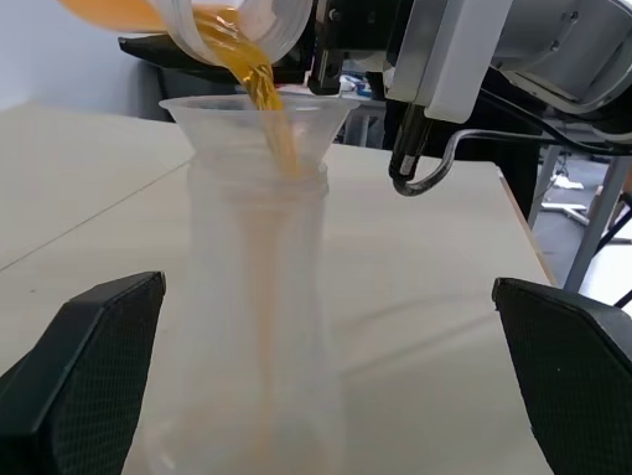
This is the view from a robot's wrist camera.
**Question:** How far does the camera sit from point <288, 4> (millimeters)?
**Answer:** 168 mm from the camera.

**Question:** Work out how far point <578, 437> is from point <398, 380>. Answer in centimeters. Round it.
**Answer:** roughly 20 cm

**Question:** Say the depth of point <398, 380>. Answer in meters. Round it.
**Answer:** Roughly 0.26 m from the viewpoint.

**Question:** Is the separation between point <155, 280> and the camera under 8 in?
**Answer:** Yep

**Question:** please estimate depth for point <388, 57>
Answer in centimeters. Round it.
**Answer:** Its depth is about 18 cm.

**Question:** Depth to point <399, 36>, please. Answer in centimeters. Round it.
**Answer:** Looks like 17 cm.

